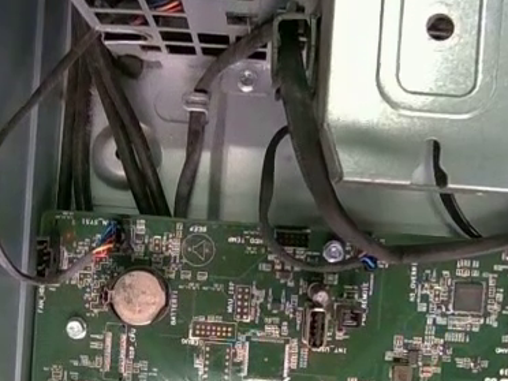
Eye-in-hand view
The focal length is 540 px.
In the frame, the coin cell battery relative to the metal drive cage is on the left.
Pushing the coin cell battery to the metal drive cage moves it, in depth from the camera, closer
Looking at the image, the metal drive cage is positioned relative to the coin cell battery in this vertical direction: up.
